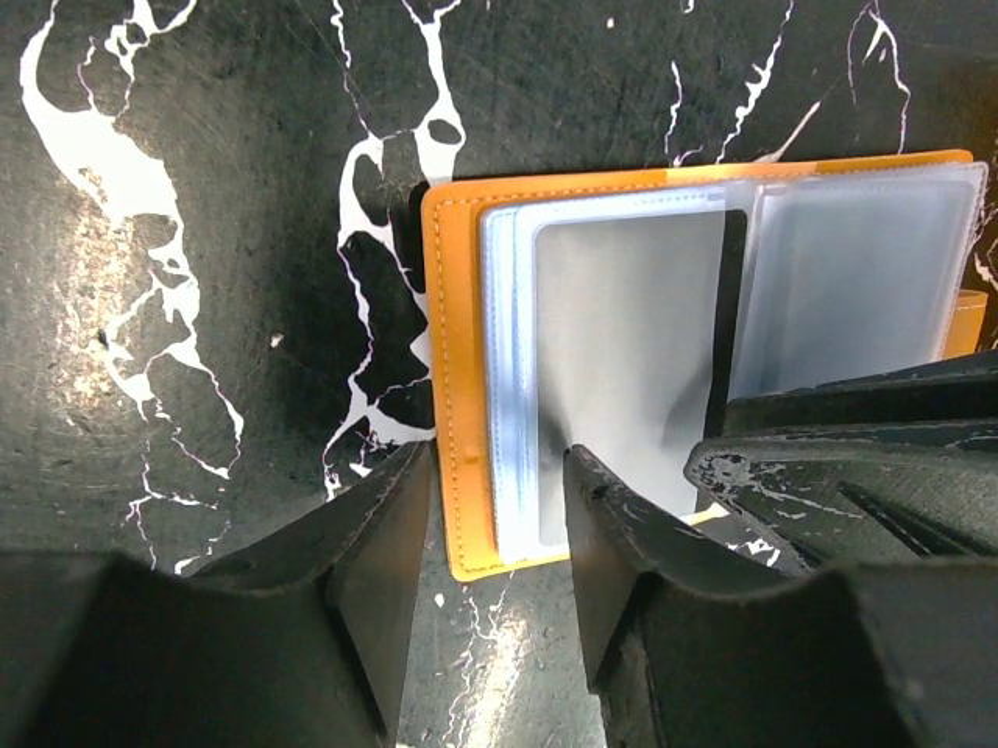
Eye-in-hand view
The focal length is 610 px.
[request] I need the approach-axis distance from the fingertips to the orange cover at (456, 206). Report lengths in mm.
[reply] 30mm
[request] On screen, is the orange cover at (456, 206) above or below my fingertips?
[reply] above
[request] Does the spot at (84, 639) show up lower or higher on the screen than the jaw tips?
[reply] lower
